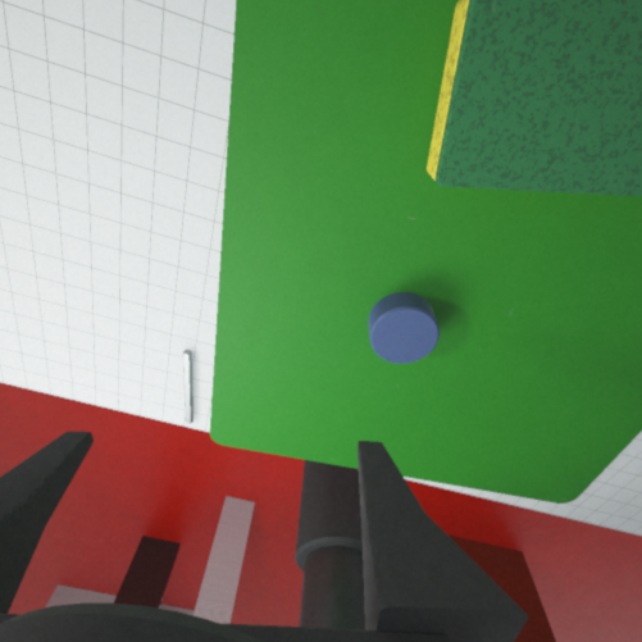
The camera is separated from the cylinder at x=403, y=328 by 9.5 in.
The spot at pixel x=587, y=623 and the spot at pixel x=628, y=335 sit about 95.8 in from each other.
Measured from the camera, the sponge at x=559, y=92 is 6.6 in away.
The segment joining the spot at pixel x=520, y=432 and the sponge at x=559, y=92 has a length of 9.5 in.
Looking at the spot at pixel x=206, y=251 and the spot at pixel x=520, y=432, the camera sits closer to the spot at pixel x=206, y=251.
